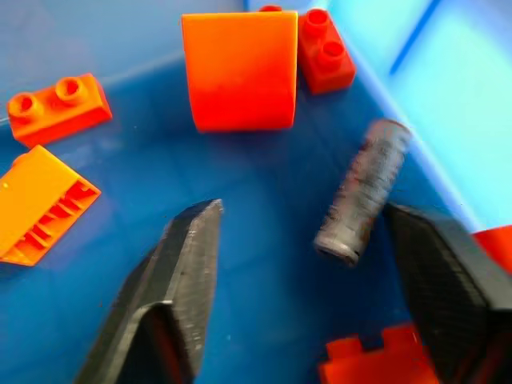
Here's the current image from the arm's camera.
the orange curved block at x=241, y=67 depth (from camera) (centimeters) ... 10.0
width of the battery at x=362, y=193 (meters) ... 0.014
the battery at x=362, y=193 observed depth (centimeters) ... 9.4
